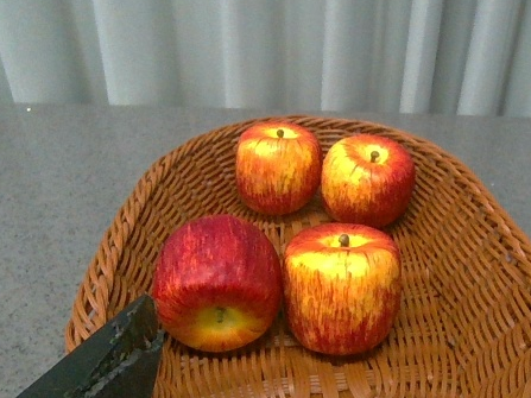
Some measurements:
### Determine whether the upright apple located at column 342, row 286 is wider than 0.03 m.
yep

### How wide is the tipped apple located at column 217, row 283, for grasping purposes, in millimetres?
The tipped apple located at column 217, row 283: about 66 mm.

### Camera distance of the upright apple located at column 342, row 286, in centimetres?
Approximately 23.7 cm.

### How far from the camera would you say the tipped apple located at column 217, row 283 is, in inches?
The tipped apple located at column 217, row 283 sits about 9.0 in away.

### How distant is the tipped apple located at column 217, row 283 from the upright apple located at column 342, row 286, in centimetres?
6.1 cm

